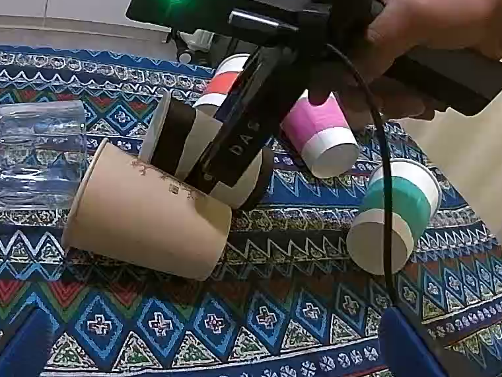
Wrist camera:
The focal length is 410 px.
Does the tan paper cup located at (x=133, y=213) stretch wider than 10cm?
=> no
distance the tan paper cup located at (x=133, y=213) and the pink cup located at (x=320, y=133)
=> 21.5cm
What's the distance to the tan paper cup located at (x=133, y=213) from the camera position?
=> 22.4cm
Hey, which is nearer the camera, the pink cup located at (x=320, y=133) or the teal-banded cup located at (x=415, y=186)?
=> the teal-banded cup
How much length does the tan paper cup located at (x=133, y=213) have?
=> 9.1cm
